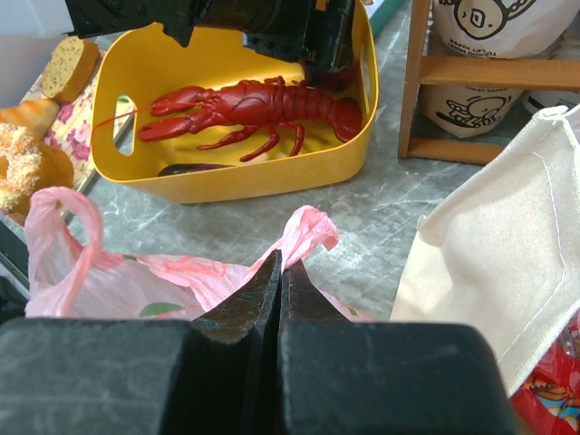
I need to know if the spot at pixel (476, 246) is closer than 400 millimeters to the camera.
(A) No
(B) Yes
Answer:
(B) Yes
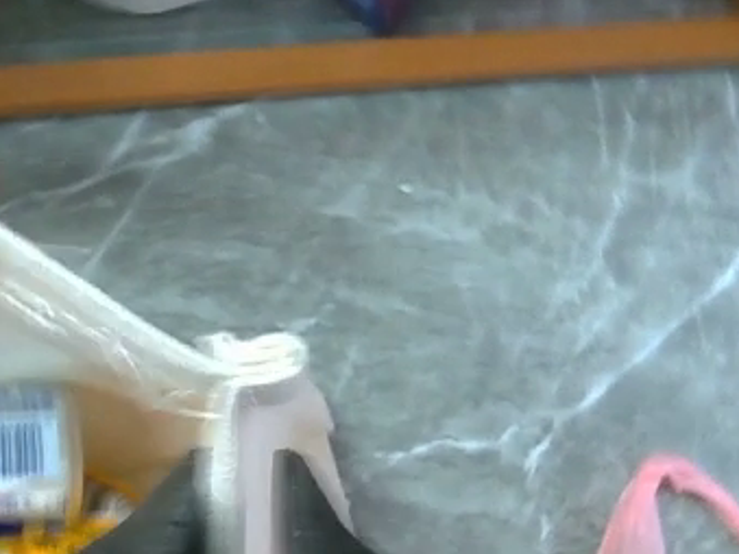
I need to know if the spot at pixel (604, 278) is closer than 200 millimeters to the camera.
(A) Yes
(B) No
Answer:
(B) No
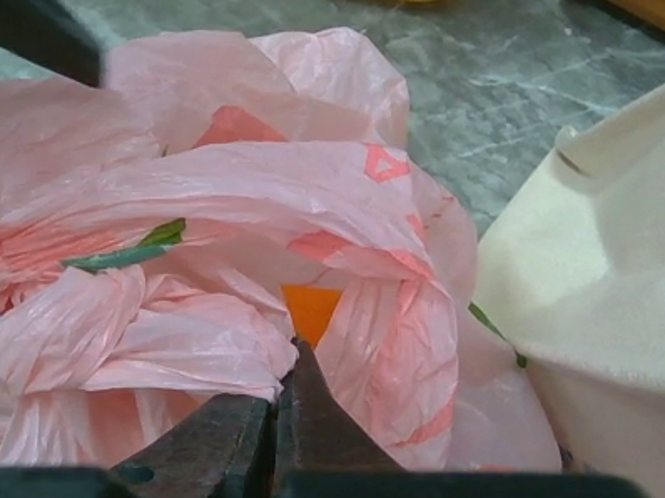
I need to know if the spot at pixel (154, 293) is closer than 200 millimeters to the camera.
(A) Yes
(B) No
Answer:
(A) Yes
